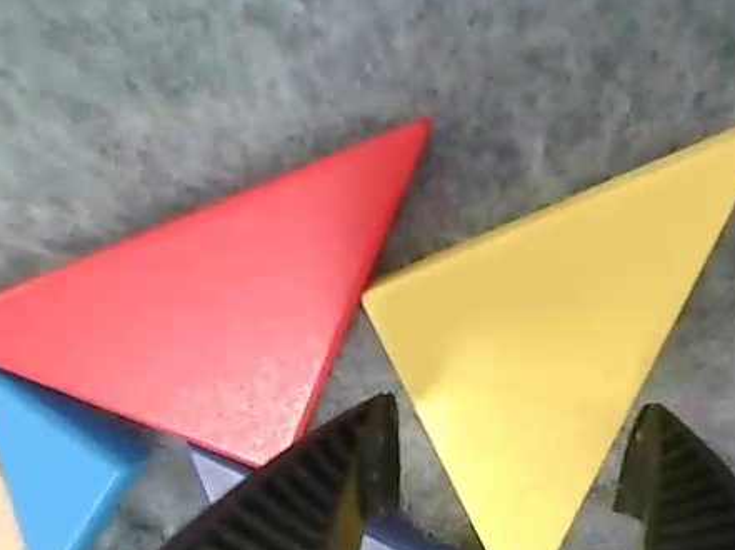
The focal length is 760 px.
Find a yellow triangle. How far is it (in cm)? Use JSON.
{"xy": [557, 337], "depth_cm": 12.8}
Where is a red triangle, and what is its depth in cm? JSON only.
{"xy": [225, 305], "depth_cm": 13.0}
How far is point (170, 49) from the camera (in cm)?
12.7
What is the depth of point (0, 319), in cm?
13.3
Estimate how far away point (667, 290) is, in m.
0.124
